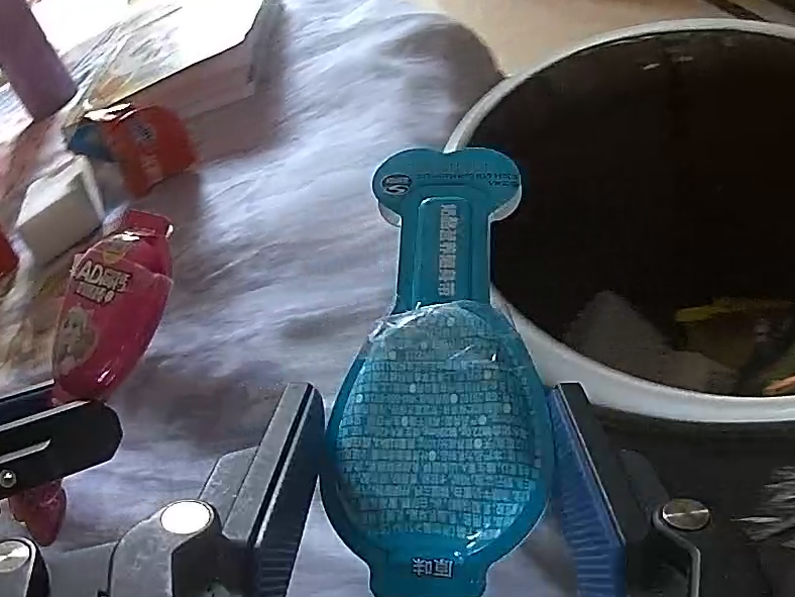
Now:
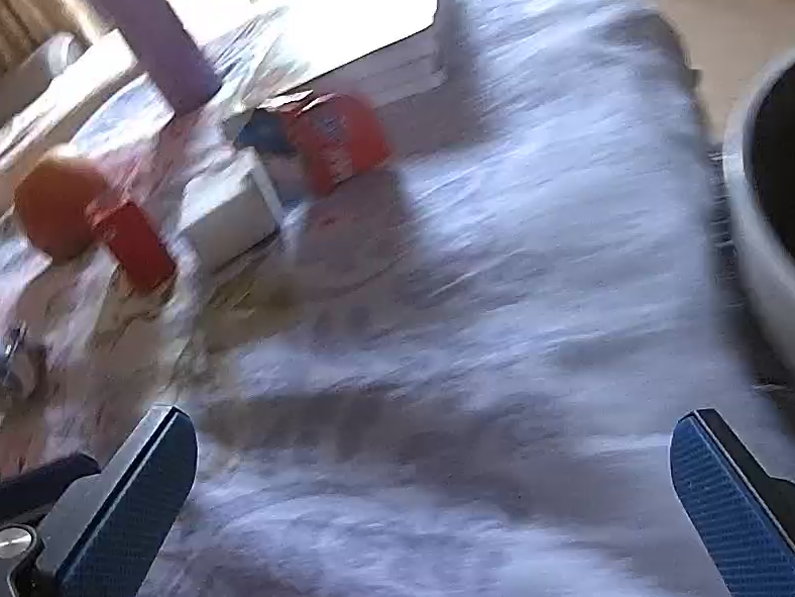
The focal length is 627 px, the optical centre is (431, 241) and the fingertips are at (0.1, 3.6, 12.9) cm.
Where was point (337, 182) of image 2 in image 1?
[151, 184]
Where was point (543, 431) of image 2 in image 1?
[267, 393]
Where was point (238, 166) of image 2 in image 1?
[70, 169]
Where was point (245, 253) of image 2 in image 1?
[71, 248]
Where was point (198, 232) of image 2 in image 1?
[29, 230]
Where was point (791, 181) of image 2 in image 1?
[553, 184]
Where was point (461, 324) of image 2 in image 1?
[222, 305]
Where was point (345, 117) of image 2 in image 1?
[156, 127]
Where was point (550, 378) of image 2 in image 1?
[277, 348]
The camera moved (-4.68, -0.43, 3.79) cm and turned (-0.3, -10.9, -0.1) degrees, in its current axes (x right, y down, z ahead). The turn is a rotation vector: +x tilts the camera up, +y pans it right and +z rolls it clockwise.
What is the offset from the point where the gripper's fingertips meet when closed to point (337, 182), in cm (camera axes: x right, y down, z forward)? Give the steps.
Same point in image 1: (151, 184)
Lens distortion: too large to triangulate
Estimated depth ≈ 31.9 cm
Right of the camera = (x - centre x) · depth / focal length = (337 - 431) · 31.9 / 627 = -4.8 cm
Down from the camera = (y - centre y) · depth / focal length = (182 - 241) · 31.9 / 627 = -3.0 cm
Offset = (right, down, depth) - fingertips = (-4.8, -3.0, 31.9) - (0.1, 3.6, 12.9) = (-4.9, -6.6, 19.0) cm
Between the fingers? no
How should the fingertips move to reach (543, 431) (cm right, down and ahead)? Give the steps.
Same point in image 1: (267, 393)
Lens distortion: too large to triangulate
Estimated depth ≈ 17.0 cm
Right of the camera ≈ 3.2 cm
Down from the camera ≈ 5.4 cm
Offset = (right, down, depth) - fingertips = (3.2, 5.4, 17.0) - (0.1, 3.6, 12.9) = (3.1, 1.8, 4.1) cm
Between the fingers? no
